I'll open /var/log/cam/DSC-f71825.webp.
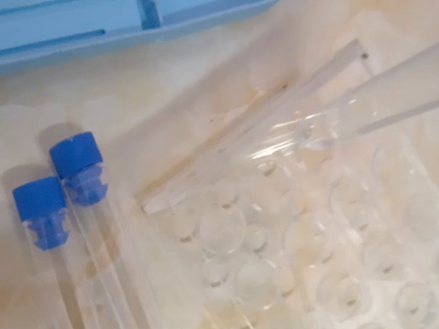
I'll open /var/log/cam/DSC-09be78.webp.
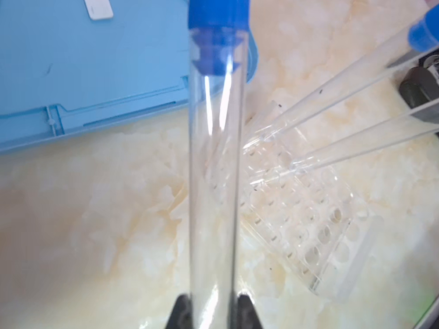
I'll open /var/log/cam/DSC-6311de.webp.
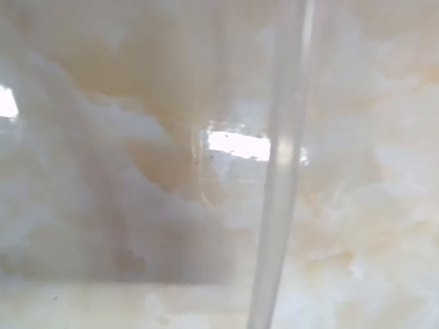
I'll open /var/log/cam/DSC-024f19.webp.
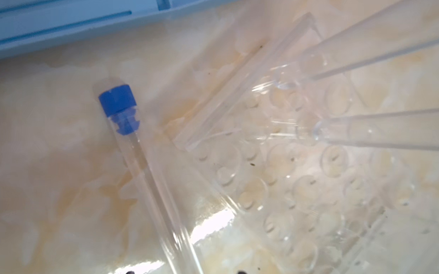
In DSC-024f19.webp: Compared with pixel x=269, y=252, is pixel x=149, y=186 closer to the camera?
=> yes
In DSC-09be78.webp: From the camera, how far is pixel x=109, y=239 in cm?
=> 20.8 cm
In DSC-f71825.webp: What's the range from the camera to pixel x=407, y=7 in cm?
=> 20.9 cm
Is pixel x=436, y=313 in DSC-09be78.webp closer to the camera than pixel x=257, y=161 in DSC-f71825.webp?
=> no
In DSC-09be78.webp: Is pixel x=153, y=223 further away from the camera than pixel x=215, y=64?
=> yes
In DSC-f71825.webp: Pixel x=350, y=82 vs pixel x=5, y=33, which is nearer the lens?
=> pixel x=5, y=33
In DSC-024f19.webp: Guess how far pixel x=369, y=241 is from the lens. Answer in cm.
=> 16.8 cm
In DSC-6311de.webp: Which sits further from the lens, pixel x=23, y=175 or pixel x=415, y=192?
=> pixel x=415, y=192
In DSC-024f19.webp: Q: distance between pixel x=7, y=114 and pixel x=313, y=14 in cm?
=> 17.0 cm
